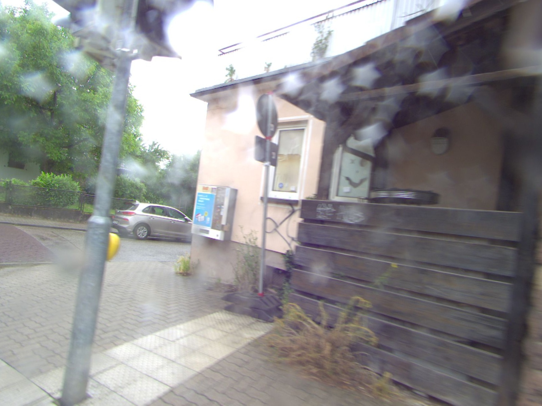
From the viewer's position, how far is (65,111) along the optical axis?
2169 cm

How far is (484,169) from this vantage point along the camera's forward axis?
4.14 meters

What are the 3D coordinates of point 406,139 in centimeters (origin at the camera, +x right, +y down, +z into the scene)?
(187, -84, 474)

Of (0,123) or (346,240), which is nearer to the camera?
(346,240)

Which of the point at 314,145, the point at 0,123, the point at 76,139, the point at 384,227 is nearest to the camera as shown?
the point at 384,227

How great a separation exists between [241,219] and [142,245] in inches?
251

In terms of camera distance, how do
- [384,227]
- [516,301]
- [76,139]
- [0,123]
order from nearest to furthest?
[516,301] → [384,227] → [0,123] → [76,139]

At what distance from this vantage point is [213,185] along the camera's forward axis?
7.19m

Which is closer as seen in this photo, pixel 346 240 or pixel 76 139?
pixel 346 240

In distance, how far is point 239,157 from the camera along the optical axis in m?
6.79

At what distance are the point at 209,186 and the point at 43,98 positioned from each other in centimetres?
1565

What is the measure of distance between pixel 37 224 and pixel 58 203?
6.96 feet

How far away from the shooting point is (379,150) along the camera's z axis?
179 inches

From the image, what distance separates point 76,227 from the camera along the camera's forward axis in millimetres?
13407

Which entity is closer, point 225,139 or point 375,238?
point 375,238

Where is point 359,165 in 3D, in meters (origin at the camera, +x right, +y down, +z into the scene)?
(1.37, -0.55, 5.27)

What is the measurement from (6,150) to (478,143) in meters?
24.6

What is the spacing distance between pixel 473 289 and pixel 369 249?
834 millimetres

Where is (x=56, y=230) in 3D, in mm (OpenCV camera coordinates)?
(-7729, 955, 11663)

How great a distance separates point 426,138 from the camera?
4558 millimetres

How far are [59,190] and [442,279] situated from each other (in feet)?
50.9

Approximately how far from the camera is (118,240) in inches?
457

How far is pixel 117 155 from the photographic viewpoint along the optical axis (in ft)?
68.3
